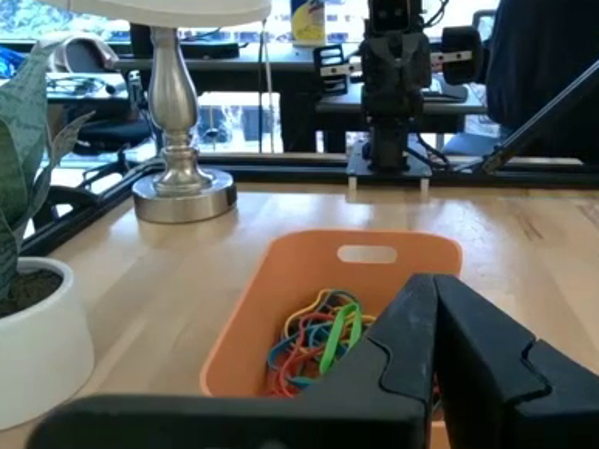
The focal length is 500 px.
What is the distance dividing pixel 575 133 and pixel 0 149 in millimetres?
796

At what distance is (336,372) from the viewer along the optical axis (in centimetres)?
6.5

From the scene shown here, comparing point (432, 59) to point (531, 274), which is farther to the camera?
point (432, 59)

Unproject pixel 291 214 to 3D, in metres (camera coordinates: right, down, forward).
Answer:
(-0.008, -0.013, 0.652)

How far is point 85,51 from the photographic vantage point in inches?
83.62

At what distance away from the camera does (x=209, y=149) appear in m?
0.887

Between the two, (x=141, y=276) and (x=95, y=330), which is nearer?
(x=95, y=330)

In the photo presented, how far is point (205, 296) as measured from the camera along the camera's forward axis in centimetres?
47.4

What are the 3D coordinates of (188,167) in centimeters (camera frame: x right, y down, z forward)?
(-14.1, -7.4, 67.5)

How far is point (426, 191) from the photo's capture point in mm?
713

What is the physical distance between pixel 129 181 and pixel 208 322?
38.0cm

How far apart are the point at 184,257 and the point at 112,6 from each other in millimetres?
256

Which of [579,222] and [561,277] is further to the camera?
[579,222]

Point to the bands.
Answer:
(319, 341)

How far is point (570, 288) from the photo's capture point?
1.464 feet

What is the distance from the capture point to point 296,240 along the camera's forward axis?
0.393m

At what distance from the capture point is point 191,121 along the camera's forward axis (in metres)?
0.656

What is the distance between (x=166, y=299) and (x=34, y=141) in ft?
0.619
